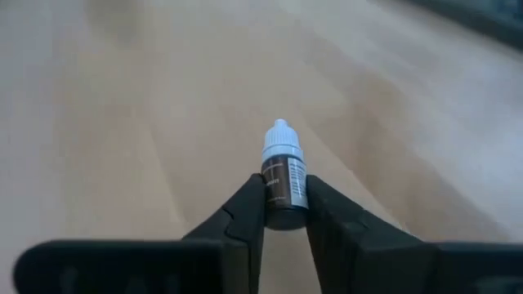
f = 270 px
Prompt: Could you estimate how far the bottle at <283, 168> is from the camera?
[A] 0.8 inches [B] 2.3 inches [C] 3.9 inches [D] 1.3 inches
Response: C

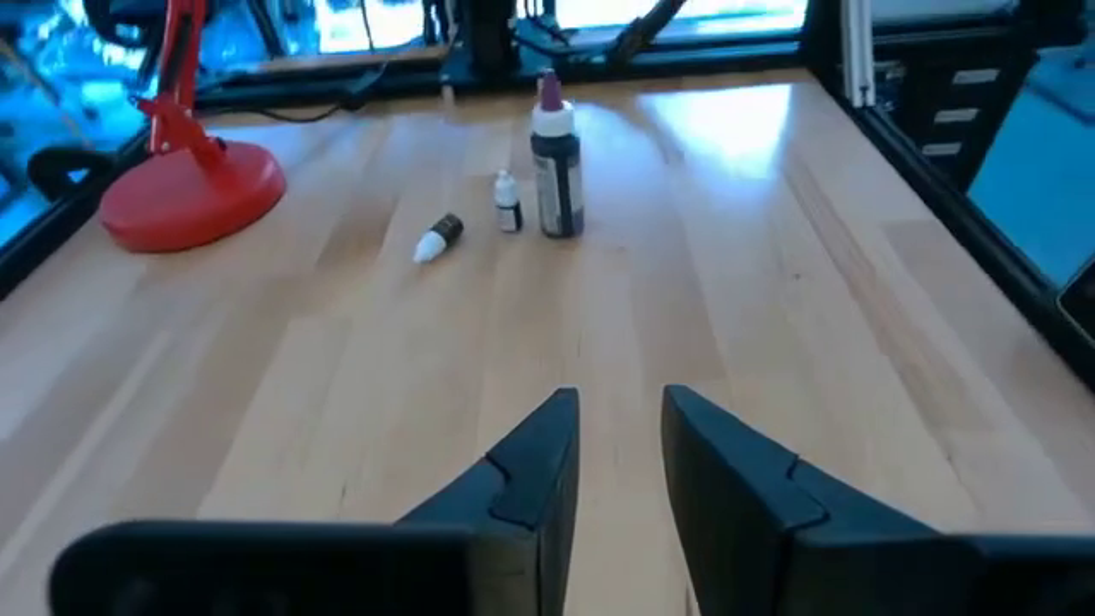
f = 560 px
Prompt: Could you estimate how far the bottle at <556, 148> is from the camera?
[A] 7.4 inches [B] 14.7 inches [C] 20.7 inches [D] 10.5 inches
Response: B

